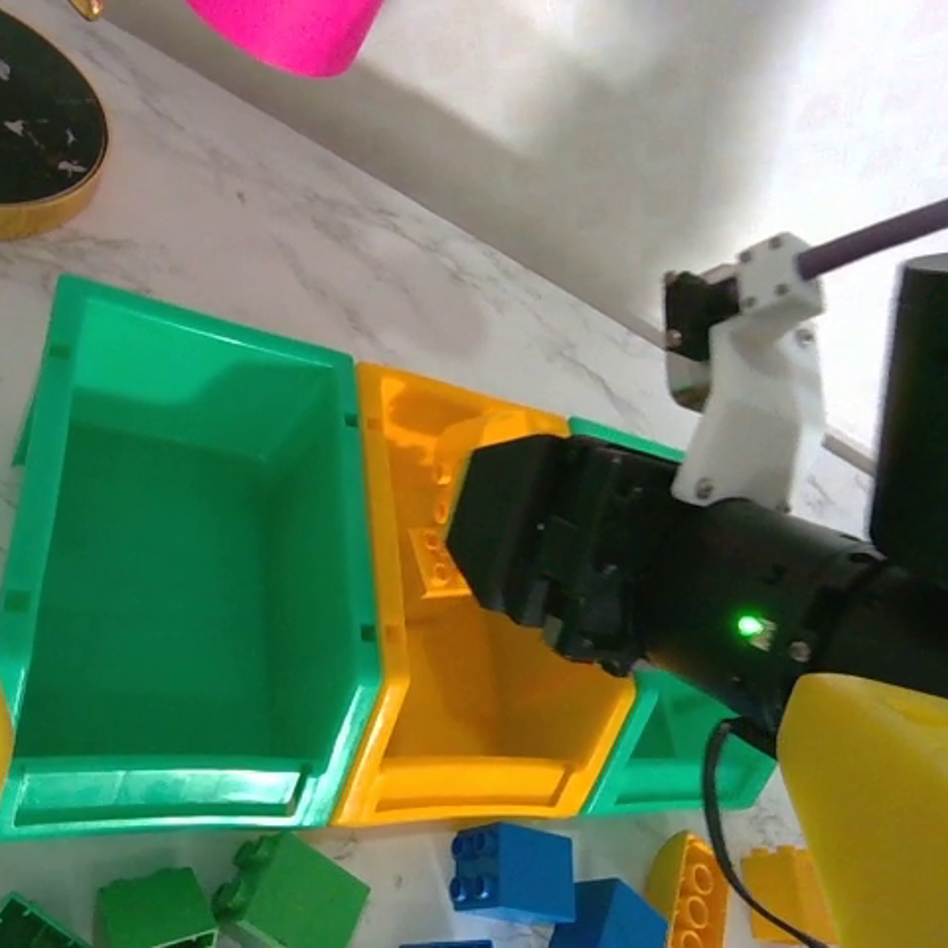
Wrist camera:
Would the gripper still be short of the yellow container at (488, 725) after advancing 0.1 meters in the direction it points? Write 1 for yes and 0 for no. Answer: 1
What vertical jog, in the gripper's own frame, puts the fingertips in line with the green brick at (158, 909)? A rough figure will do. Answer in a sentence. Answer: Move 0.17 meters down.
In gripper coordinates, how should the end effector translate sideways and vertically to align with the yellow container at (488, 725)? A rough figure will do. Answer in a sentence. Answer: It's 0.04 meters right and 0.21 meters down.
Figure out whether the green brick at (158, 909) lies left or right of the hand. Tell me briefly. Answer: Confirmed: left.
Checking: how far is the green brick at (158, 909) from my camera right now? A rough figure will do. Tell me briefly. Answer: Estimated at 0.25 meters.
